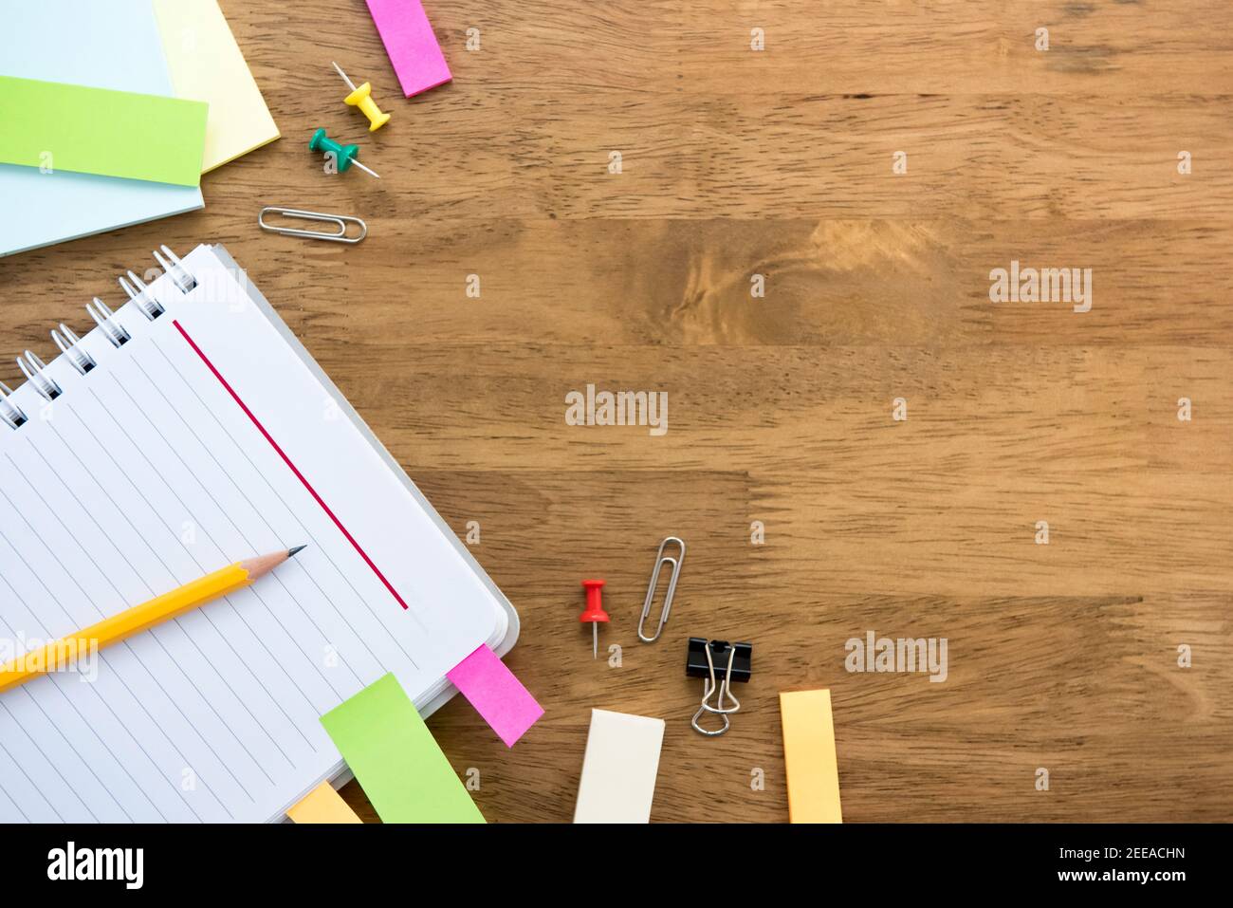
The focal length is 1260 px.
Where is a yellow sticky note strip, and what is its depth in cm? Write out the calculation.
Pixel: (810, 756)
Endpoints: (802, 691), (817, 822)
Apparent size = √((817 − 802)² + (822 − 691)²) = 132 px
Actual size ≈ 3.8 cm
Distance = focal length × actual size ÷ apparent size = 1260 × 3.8 ÷ 132 = 36.3 cm
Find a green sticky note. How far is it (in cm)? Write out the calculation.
Pixel: (397, 758)
Endpoints: (349, 699), (451, 822)
Apparent size = √((451 − 349)² + (822 − 699)²) = 160 px
Actual size ≈ 4.5 cm
Distance = focal length × actual size ÷ apparent size = 1260 × 4.5 ÷ 160 = 35.4 cm
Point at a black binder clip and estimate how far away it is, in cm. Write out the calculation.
Pixel: (714, 685)
Endpoints: (711, 736), (722, 640)
Apparent size = √((722 − 711)² + (736 − 640)²) = 97 px
Actual size ≈ 2.8 cm
Distance = focal length × actual size ÷ apparent size = 1260 × 2.8 ÷ 97 = 36.4 cm
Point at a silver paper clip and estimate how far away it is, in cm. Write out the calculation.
Pixel: (656, 584)
Endpoints: (646, 641), (676, 537)
Apparent size = √((676 − 646)² + (641 − 537)²) = 108 px
Actual size ≈ 3.2 cm
Distance = focal length × actual size ÷ apparent size = 1260 × 3.2 ÷ 108 = 37.3 cm
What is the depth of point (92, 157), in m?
0.367
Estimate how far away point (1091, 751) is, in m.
0.373
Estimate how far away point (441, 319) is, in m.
0.373
